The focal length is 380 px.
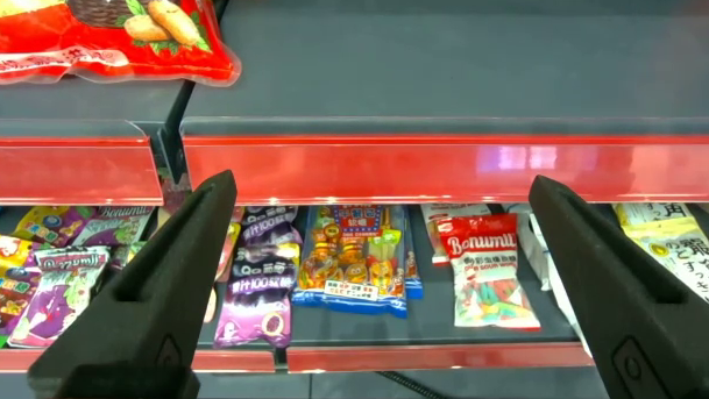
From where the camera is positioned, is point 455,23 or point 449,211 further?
point 449,211

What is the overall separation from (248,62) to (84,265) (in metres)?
0.498

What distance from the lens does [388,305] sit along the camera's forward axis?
51.7 cm

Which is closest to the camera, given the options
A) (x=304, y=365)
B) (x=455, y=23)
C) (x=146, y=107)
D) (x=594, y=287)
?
(x=594, y=287)

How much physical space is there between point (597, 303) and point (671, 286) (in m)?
0.015

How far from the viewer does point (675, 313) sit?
2.86 inches

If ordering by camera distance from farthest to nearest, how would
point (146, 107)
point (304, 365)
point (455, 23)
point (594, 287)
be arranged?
point (304, 365) → point (455, 23) → point (146, 107) → point (594, 287)

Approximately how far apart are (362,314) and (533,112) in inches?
15.48

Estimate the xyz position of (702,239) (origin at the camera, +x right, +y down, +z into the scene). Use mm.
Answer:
(553, 63, 593)

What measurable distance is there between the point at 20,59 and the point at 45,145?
6.4cm

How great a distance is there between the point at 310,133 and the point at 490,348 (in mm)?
444

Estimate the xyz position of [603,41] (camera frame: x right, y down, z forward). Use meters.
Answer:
(0.170, -0.108, 0.256)

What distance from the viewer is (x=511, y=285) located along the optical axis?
54.5 cm

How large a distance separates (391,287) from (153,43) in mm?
411

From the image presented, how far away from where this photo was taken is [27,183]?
0.209 m

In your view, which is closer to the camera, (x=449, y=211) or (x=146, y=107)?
(x=146, y=107)

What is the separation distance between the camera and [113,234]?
0.610m

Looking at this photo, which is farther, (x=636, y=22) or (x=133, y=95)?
(x=636, y=22)

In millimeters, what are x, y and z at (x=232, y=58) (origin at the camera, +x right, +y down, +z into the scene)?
(-74, -85, 230)

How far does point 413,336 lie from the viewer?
0.516m

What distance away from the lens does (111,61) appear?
0.220 metres

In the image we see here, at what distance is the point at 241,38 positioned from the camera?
252mm

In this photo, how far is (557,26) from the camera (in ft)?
0.877
